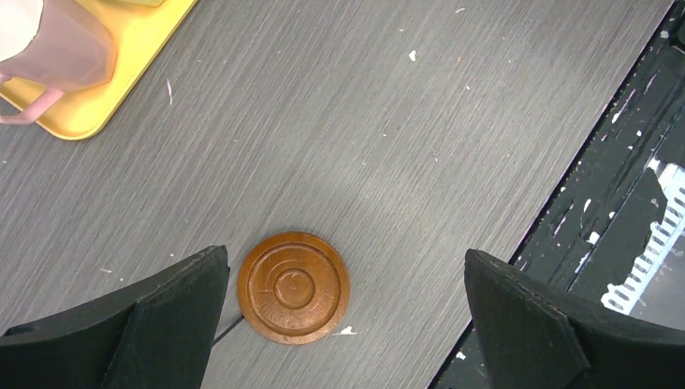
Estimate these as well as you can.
Q: What's the spatial distance between the lone coaster at pixel <293, 287> and point <167, 113>? [cm] No need to be exact.
A: Estimated: 21 cm.
Q: Checking: how far is point <570, 138> from point <586, 205>? [cm] No need to be exact.
A: It comes to 7 cm.
Q: What is the true 3D distance from point <457, 345> to point <534, 283>? [cm] No need to be exact.
A: They're about 33 cm apart.
Q: From this vantage point, how far off is the lone coaster at pixel <293, 287>? [cm] No need to be exact.
A: Approximately 39 cm.
Q: If you measured straight from point <357, 135> to point <147, 152> with a ruler, what would you get? [cm] No need to be exact.
A: roughly 21 cm
Q: From the camera's point of view, is point <534, 283> or point <570, 138> farther away?
A: Point <570, 138> is deeper.
Q: Distance of point <586, 205> from the lens? [cm] No need to be exact.
A: Somewhere near 40 cm.
Q: Find the distance between point <167, 113> and the camera. [cm] No need to be exact.
A: About 40 cm.
